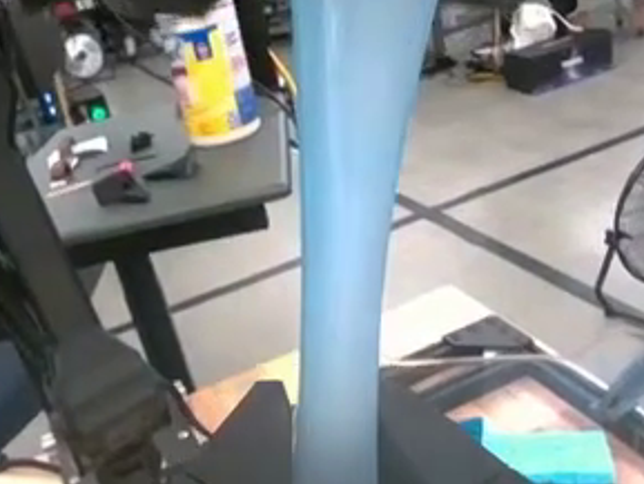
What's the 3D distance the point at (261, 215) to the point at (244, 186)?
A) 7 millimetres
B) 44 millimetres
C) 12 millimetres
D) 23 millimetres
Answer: B)
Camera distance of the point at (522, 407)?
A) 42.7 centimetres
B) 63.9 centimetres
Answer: B)
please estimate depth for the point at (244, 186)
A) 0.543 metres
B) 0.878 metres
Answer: B)
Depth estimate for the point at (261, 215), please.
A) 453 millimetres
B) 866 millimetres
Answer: B)
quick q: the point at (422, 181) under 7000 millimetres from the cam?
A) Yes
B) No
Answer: A)
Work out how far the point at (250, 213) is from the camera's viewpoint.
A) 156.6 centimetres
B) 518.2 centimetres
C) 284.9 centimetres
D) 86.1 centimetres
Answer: D)
